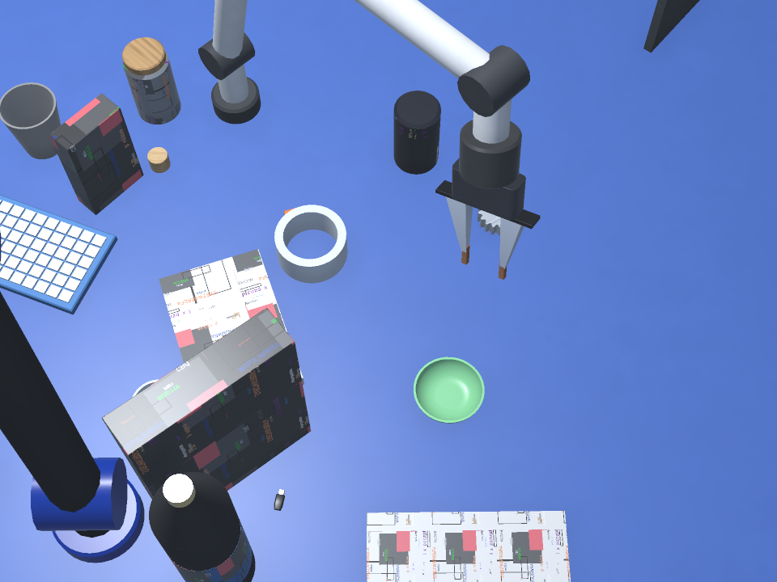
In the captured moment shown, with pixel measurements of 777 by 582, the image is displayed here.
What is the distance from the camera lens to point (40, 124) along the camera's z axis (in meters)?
1.61

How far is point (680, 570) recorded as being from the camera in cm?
141.0

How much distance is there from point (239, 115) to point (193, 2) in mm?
262

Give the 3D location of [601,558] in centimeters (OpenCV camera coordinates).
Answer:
(26.5, 33.3, 141.8)

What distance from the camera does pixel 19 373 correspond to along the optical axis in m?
1.05

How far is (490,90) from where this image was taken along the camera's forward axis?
1231mm

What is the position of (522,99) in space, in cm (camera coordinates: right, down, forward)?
(20.5, -29.3, 174.8)

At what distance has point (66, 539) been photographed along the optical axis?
139.6 cm

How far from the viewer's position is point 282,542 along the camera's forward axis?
142.8 centimetres

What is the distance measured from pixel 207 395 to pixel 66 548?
33.1cm

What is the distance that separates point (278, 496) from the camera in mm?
1449

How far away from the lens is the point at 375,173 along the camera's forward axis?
1.69m

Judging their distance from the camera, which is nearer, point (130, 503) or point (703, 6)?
point (130, 503)

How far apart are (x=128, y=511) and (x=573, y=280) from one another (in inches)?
26.60

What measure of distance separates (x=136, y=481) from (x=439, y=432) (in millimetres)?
396

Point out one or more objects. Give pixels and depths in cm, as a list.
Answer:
- bowl (448,390): 152.0 cm
- can (417,132): 158.6 cm

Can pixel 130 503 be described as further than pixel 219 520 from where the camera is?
Yes
